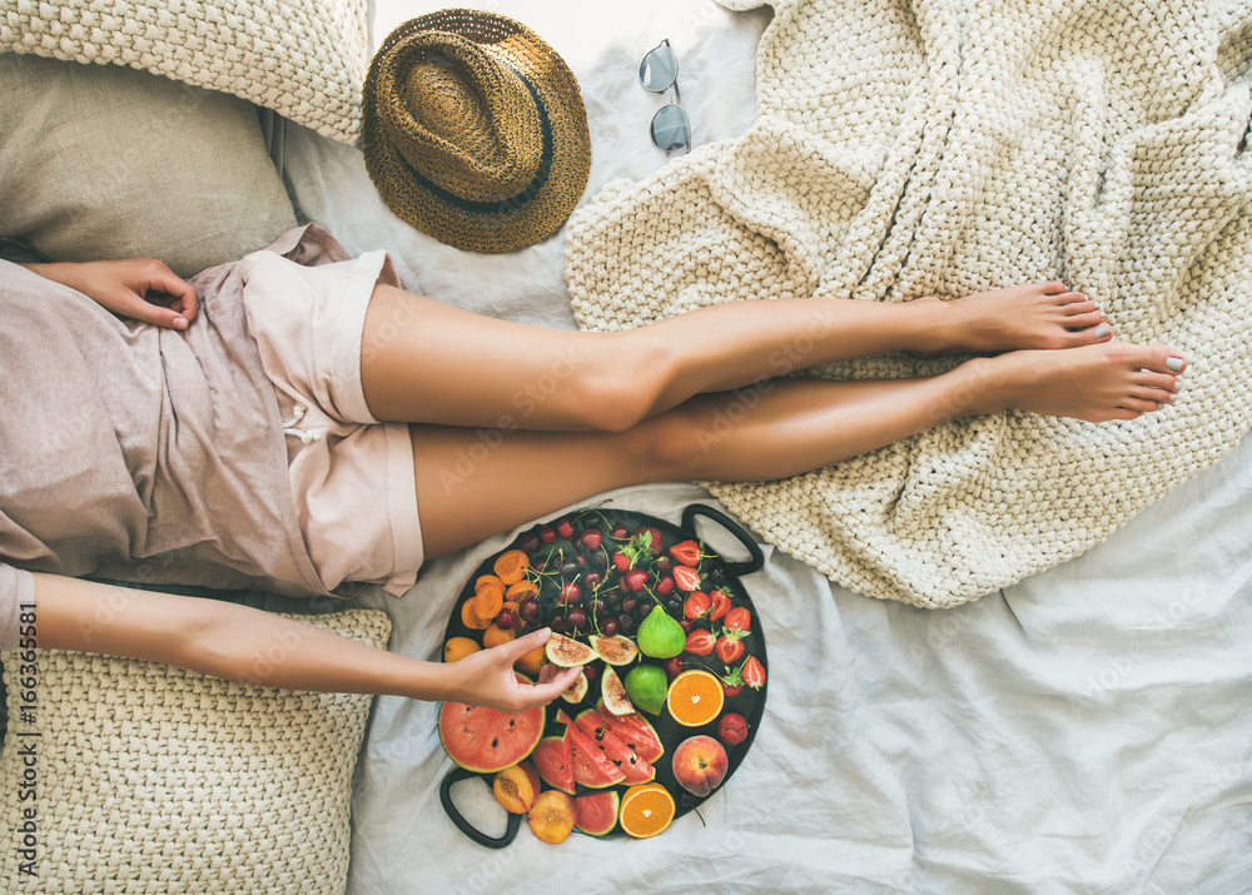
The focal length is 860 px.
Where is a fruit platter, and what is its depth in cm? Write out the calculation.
Pixel: (627, 676)
Endpoints: (502, 846), (705, 506)
Size in the image = sqrt((705 - 502)^2 + (846 - 506)^2) = 396 px
Real size ≈ 46.8 cm
Depth = focal length * real size / size in the image = 860 * 46.8 / 396 = 101.6 cm
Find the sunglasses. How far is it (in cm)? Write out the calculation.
Pixel: (670, 112)
Endpoints: (657, 44), (674, 149)
Size in the image = sqrt((674 - 657)^2 + (149 - 44)^2) = 106 px
Real size ≈ 13.3 cm
Depth = focal length * real size / size in the image = 860 * 13.3 / 106 = 107.9 cm
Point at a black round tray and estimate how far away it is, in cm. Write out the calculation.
Pixel: (662, 719)
Endpoints: (480, 844), (748, 536)
Size in the image = sqrt((748 - 480)^2 + (844 - 536)^2) = 408 px
Real size ≈ 48.6 cm
Depth = focal length * real size / size in the image = 860 * 48.6 / 408 = 102.4 cm
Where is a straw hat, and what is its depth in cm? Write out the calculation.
Pixel: (475, 132)
Endpoints: (405, 24), (545, 237)
Size in the image = sqrt((545 - 405)^2 + (237 - 24)^2) = 255 px
Real size ≈ 30.0 cm
Depth = focal length * real size / size in the image = 860 * 30.0 / 255 = 101.2 cm
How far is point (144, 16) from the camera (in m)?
0.90
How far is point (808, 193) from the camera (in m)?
1.05
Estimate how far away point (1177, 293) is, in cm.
103.1
